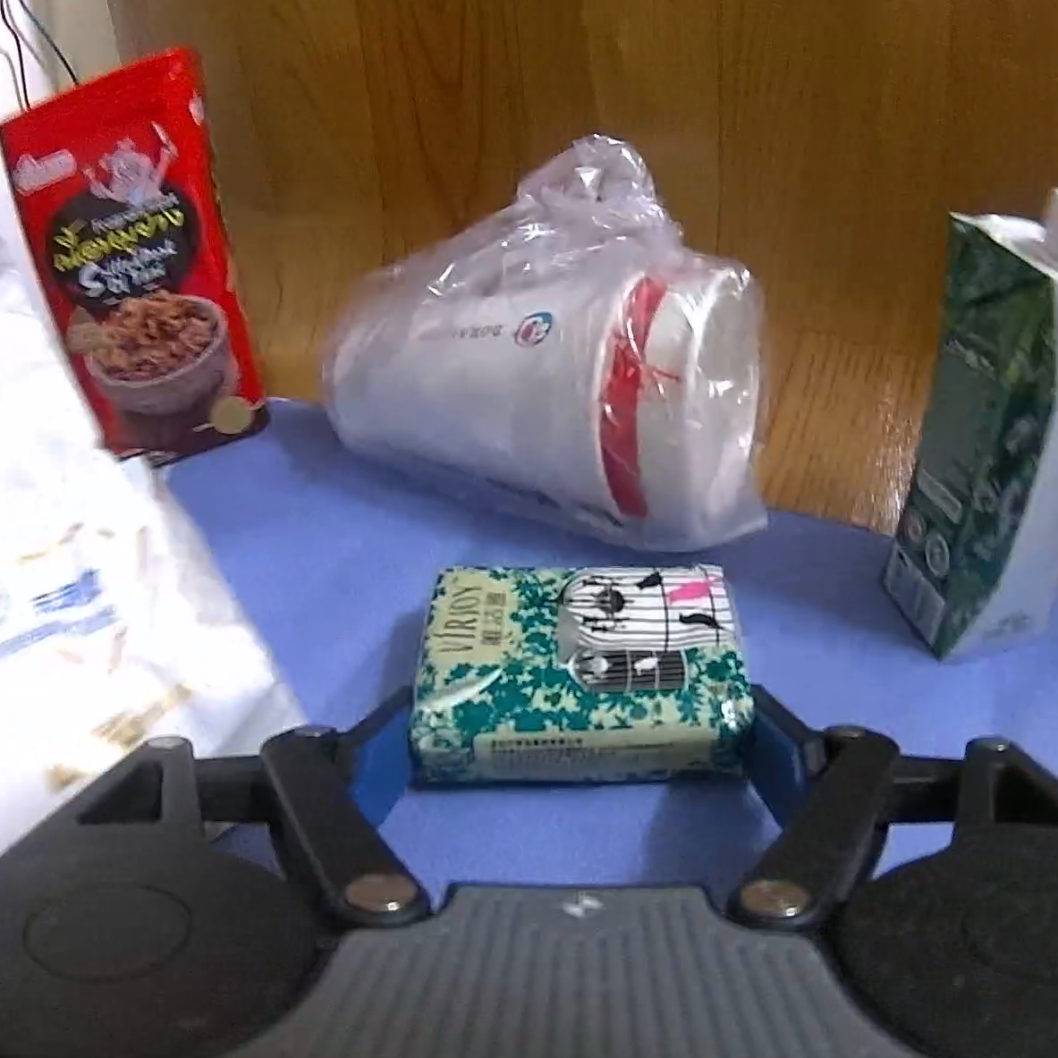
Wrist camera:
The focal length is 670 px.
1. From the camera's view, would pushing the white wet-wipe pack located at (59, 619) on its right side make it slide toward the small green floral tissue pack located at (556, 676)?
no
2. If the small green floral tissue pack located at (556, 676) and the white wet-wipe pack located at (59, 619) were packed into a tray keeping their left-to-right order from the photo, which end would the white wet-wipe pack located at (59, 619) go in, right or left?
left
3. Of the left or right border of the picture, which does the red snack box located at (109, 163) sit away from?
right
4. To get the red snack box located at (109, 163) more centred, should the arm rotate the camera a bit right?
no
